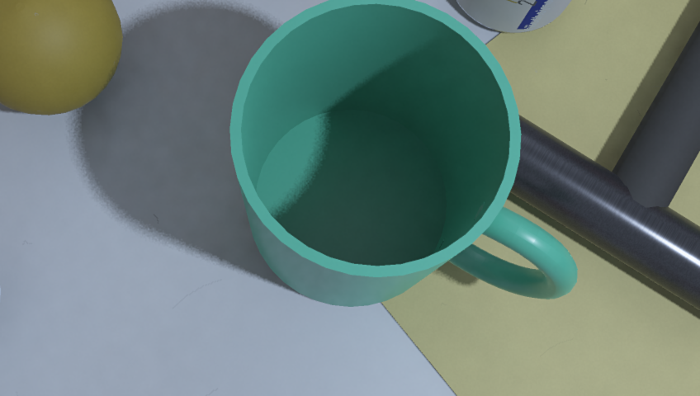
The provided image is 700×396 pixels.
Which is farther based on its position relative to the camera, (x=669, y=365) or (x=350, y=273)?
(x=669, y=365)

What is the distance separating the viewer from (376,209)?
1.188ft

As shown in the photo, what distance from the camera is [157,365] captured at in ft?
1.154

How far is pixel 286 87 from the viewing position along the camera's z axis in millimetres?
307

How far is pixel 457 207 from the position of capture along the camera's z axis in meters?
0.337

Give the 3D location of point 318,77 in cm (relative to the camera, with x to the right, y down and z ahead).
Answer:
(-1.1, -4.1, 31.9)

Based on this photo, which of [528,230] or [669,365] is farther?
[669,365]

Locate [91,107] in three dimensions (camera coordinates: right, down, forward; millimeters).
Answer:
(-101, -35, 368)

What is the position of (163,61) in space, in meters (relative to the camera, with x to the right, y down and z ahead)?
(-0.073, -0.054, 0.373)

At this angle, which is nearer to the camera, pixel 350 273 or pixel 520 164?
pixel 350 273

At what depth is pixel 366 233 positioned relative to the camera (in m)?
0.360

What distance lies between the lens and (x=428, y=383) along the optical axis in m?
0.357

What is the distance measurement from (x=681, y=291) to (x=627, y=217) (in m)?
0.035

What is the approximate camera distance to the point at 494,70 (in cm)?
26.2

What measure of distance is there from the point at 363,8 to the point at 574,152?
0.403 feet

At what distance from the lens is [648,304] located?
36.6 cm

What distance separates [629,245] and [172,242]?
6.73 inches

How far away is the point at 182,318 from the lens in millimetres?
355

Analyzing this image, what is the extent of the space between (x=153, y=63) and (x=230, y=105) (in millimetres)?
35

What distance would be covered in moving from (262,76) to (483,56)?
0.063m

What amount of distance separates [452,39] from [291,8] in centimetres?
12.7
